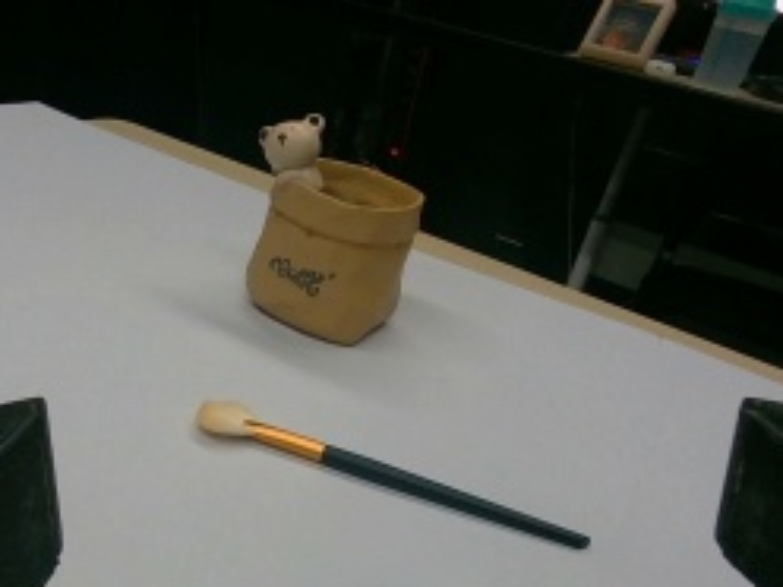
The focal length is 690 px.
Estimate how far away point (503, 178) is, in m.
1.99
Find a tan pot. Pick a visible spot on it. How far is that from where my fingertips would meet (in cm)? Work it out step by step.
Where the fingertips would meet: at (381, 417), depth ~ 11.2 cm
Tan pot: at (339, 228), depth ~ 33.1 cm
Forward = object depth - fingertip depth = 33.1 - 11.2 = 21.9 cm
Right of the fingertips ~ -0.3 cm
Down from the fingertips ~ -7.8 cm
Straight-line distance = sqrt(forward**2 + right**2 + down**2) = sqrt(21.9**2 + (-0.3)**2 + (-7.8)**2) = 23.2 cm
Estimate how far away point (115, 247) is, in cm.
42.0
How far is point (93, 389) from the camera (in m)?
0.30
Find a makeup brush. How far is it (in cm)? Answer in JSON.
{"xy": [228, 418], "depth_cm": 28.0}
